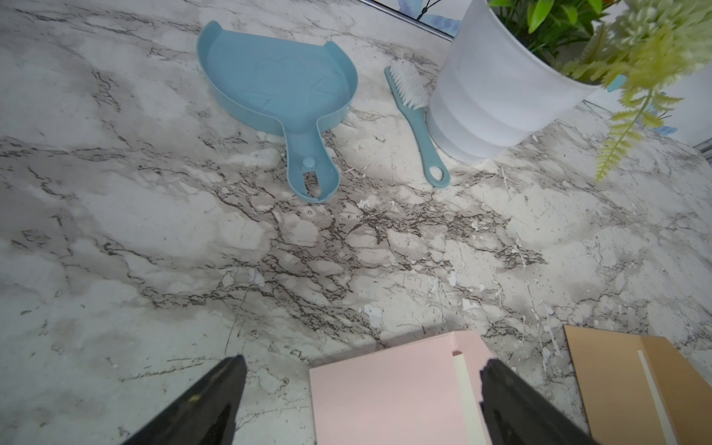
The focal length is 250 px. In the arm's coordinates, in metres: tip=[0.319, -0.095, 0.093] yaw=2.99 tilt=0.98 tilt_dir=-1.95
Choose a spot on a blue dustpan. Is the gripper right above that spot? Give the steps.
Blue dustpan: pixel (283, 84)
Spot straight below the gripper: (321, 366)
Gap right in the picture ≈ -0.053 m
Gap up in the picture ≈ 0.222 m
Picture right, in the arm's axes = (cos(yaw), sin(yaw)) = (cos(2.99), sin(2.99)) = (-0.989, 0.151)
Picture up, in the arm's axes = (-sin(yaw), cos(yaw)) = (-0.151, -0.989)
Move = gap right × picture right + gap up × picture up = -0.053 × (-0.989, 0.151) + 0.222 × (-0.151, -0.989) = (0.019, -0.228) m
Goal = tip + move = (0.319, -0.095) + (0.019, -0.228) = (0.338, -0.323) m
Length of the move = √(0.019² + (-0.228)²) = 0.229 m
Lined up (within 0.02 m)? 0.229 ≥ 0.02, so no
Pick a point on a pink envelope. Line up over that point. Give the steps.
Pink envelope: pixel (386, 397)
Spot straight below the gripper: (321, 366)
Gap right in the picture ≈ 0.045 m
Gap up in the picture ≈ -0.018 m
Picture right, in the arm's axes = (cos(yaw), sin(yaw)) = (cos(2.99), sin(2.99)) = (-0.989, 0.151)
Picture up, in the arm's axes = (-sin(yaw), cos(yaw)) = (-0.151, -0.989)
Move = gap right × picture right + gap up × picture up = 0.045 × (-0.989, 0.151) + (-0.018) × (-0.151, -0.989) = (-0.042, 0.025) m
Goal = tip + move = (0.319, -0.095) + (-0.042, 0.025) = (0.277, -0.070) m
Length of the move = √((-0.042)² + 0.025²) = 0.049 m
Lined up before moving (within 0.02 m)? 0.049 ≥ 0.02, so no
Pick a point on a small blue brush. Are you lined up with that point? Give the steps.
Small blue brush: pixel (401, 73)
Spot straight below the gripper: (321, 366)
Gap right in the picture ≈ 0.074 m
Gap up in the picture ≈ 0.286 m
Picture right, in the arm's axes = (cos(yaw), sin(yaw)) = (cos(2.99), sin(2.99)) = (-0.989, 0.151)
Picture up, in the arm's axes = (-sin(yaw), cos(yaw)) = (-0.151, -0.989)
Move = gap right × picture right + gap up × picture up = 0.074 × (-0.989, 0.151) + 0.286 × (-0.151, -0.989) = (-0.116, -0.272) m
Goal = tip + move = (0.319, -0.095) + (-0.116, -0.272) = (0.203, -0.367) m
Length of the move = √((-0.116)² + (-0.272)²) = 0.296 m
Lined up (within 0.02 m)? 0.296 ≥ 0.02, so no
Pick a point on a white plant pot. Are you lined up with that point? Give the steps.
White plant pot: pixel (500, 95)
Spot straight below the gripper: (321, 366)
Gap right in the picture ≈ 0.113 m
Gap up in the picture ≈ 0.175 m
Picture right, in the arm's axes = (cos(yaw), sin(yaw)) = (cos(2.99), sin(2.99)) = (-0.989, 0.151)
Picture up, in the arm's axes = (-sin(yaw), cos(yaw)) = (-0.151, -0.989)
Move = gap right × picture right + gap up × picture up = 0.113 × (-0.989, 0.151) + 0.175 × (-0.151, -0.989) = (-0.138, -0.156) m
Goal = tip + move = (0.319, -0.095) + (-0.138, -0.156) = (0.181, -0.251) m
Length of the move = √((-0.138)² + (-0.156)²) = 0.208 m
Lined up (within 0.02 m)? 0.208 ≥ 0.02, so no
